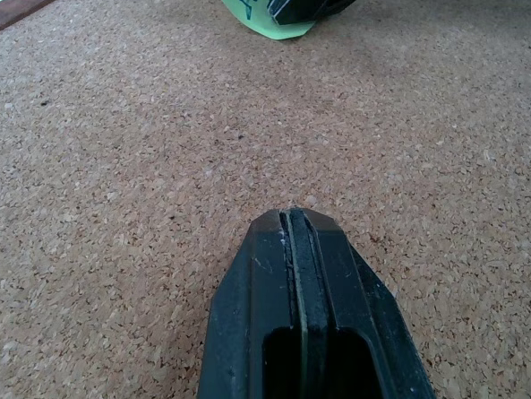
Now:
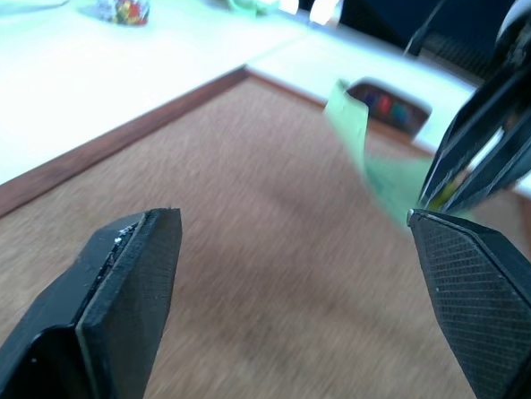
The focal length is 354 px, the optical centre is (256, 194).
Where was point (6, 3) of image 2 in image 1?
out of view
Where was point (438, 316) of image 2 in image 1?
on the gripper
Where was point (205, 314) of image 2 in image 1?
[167, 130]
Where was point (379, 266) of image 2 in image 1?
[391, 69]
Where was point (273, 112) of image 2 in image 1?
out of view
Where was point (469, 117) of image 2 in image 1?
out of view
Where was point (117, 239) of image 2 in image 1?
on the gripper
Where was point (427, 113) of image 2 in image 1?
out of view
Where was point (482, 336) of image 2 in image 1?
on the gripper
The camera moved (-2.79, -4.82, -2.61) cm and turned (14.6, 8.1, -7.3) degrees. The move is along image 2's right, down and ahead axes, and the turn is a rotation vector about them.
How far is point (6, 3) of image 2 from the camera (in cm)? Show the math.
Match in image 1: out of view, so can't triangulate
Depth by eye ≈ 35.1 cm
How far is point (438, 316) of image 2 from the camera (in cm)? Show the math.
Match in image 1: it moves with the camera, so can't triangulate
Depth by eye ≈ 8.9 cm
